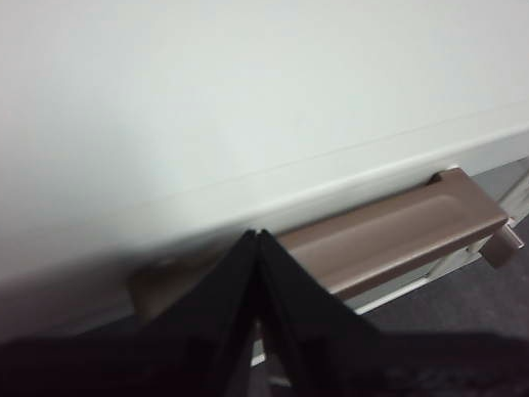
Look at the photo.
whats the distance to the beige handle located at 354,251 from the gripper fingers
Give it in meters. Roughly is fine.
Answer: It's 0.04 m.
